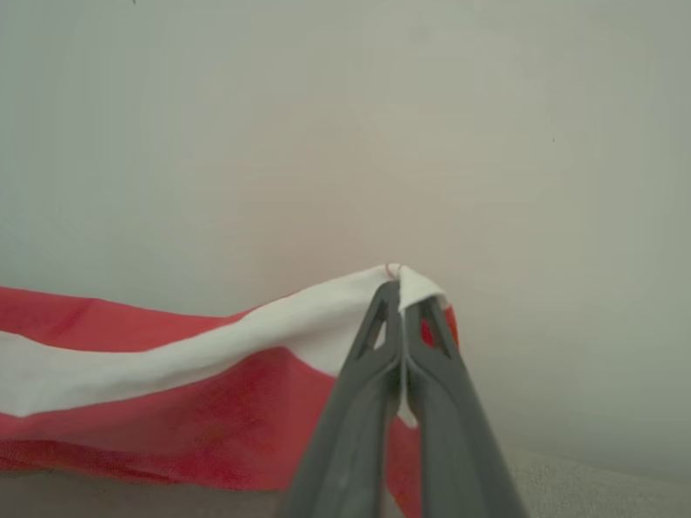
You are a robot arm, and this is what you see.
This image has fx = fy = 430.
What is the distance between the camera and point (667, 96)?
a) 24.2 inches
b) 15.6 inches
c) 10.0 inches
c) 10.0 inches
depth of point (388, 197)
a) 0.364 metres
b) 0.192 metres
a) 0.364 metres
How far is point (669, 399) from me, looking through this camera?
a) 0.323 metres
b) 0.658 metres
a) 0.323 metres
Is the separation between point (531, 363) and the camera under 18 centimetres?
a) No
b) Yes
a) No
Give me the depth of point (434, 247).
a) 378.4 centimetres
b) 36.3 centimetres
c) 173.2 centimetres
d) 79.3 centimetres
b) 36.3 centimetres
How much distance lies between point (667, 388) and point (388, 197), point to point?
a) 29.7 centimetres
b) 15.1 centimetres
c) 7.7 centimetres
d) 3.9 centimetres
a) 29.7 centimetres
